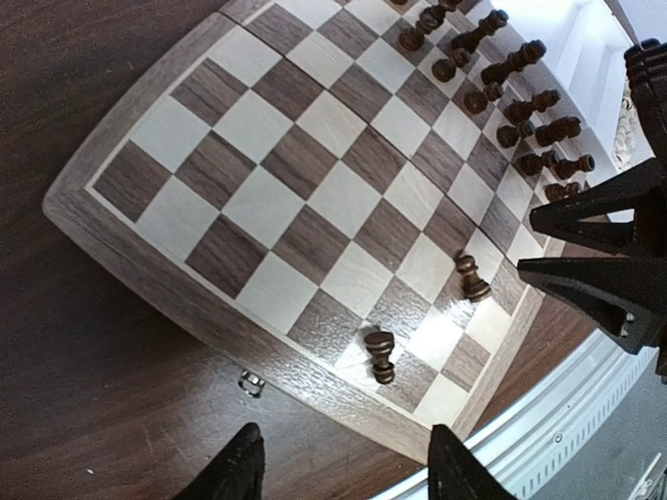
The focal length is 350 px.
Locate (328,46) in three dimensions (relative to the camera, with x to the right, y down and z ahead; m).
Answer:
(-0.009, -0.124, 0.178)

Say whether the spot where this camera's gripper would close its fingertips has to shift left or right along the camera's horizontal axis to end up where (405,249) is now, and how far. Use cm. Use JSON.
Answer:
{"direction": "right", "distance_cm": 3.3}

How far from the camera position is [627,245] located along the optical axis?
0.488 feet

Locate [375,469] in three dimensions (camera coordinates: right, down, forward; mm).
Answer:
(22, 143, 212)

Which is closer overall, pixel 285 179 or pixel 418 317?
pixel 285 179

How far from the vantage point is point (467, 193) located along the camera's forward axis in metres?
0.207

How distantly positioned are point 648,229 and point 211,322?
0.222 metres

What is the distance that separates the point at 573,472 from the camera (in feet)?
0.950

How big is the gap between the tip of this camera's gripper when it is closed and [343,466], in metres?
0.138

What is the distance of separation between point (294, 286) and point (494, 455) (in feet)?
0.749

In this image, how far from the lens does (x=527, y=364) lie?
0.853ft

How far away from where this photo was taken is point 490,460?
0.246 meters

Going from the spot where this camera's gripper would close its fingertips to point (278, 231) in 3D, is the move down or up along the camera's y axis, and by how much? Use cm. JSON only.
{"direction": "up", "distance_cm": 6.7}

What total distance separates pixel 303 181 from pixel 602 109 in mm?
373

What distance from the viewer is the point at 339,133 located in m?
0.180

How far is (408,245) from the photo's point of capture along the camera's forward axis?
19.3 cm

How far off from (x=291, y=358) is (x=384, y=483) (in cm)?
13.0

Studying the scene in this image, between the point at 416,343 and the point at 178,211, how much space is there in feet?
0.475

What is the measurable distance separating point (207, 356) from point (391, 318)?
0.104 meters

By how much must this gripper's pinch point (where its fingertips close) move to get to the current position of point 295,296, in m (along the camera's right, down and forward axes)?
(-0.025, -0.035, 0.079)

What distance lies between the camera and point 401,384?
0.628ft

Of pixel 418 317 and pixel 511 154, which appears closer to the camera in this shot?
pixel 418 317

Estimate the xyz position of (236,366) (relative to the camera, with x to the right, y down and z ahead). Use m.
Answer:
(-0.060, 0.059, 0.185)

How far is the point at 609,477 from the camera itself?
0.327 metres

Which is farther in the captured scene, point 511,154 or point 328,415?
point 511,154
